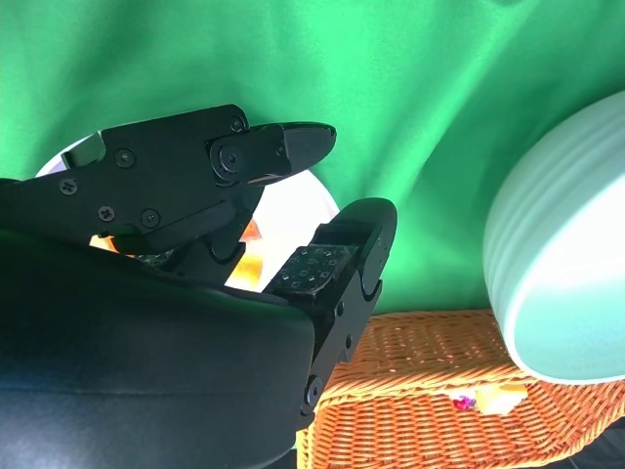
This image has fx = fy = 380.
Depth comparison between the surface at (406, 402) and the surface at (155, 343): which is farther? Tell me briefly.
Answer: The surface at (406, 402), it's more distant.
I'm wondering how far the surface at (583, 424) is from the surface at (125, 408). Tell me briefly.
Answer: That's roughly 44.9 centimetres.
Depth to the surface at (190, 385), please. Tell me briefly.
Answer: Estimated at 7.3 centimetres.
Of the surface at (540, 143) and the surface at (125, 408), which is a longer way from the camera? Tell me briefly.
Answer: The surface at (540, 143), it's more distant.
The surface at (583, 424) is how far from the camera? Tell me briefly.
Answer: Roughly 36.7 centimetres.
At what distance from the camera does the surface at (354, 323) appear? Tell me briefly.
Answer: 13.4 centimetres, roughly.
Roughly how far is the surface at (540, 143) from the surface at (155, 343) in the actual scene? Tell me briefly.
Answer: Around 24.4 centimetres, point to point.
